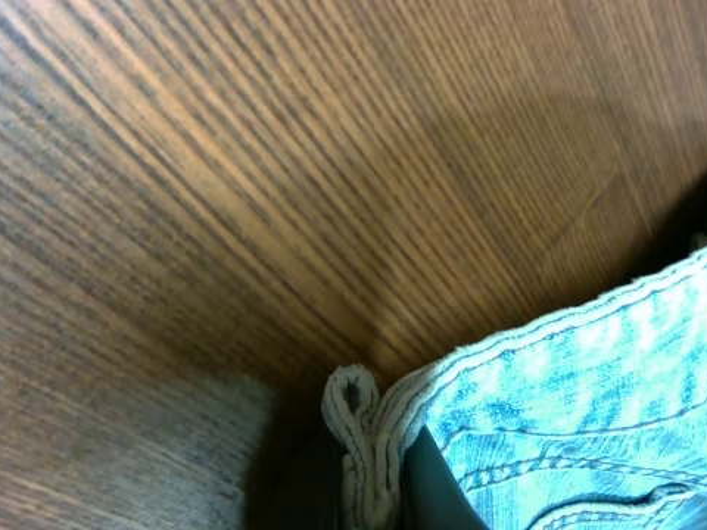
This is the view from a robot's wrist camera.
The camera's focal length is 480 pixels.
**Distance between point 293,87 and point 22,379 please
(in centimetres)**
6.9 centimeters

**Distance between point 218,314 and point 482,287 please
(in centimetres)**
6.9 centimeters

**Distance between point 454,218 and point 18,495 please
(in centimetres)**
10.3 centimeters

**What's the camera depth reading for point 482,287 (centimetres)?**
12.7 centimeters

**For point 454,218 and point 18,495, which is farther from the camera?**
point 454,218

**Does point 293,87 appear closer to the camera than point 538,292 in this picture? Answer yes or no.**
yes

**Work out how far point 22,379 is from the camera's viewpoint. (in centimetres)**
8.1 centimeters

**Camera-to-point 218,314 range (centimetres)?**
9.4 centimeters

